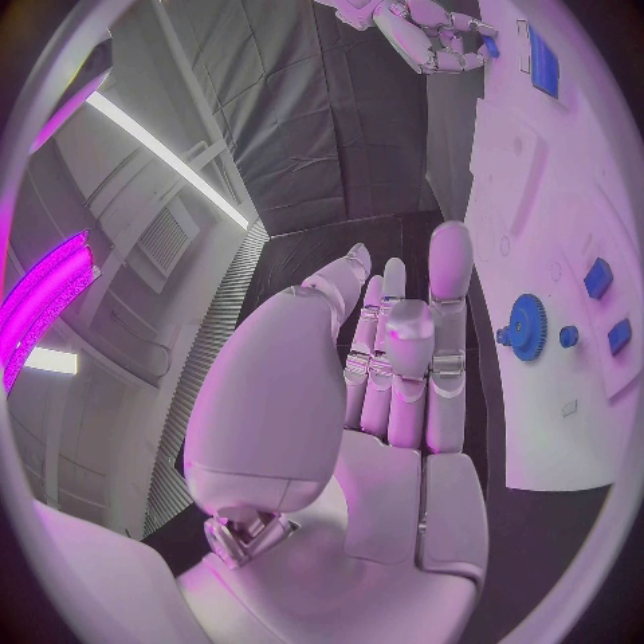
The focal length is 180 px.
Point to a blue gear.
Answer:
[526, 326]

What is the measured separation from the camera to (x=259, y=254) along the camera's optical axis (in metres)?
1.547

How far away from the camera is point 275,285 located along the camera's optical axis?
126.0cm

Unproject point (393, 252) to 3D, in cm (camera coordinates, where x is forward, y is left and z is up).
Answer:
(102.8, -41.2, 34.2)

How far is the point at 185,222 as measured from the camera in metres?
1.573

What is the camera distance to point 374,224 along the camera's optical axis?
1220 millimetres

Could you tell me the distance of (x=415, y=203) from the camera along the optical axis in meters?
1.117

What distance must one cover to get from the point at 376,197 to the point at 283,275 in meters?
0.807

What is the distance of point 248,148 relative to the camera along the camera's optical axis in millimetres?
1004

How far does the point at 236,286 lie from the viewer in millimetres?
1467

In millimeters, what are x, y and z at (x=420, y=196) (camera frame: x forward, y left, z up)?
(1074, -673, 721)

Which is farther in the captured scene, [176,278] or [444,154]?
[176,278]

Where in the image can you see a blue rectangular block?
[544,61]

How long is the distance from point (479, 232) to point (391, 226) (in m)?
1.054

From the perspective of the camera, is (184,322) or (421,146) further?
(184,322)

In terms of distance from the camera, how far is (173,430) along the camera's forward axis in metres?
0.967

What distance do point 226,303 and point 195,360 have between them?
1.492 feet

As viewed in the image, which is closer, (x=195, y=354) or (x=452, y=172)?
(x=452, y=172)

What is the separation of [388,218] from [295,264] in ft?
2.417
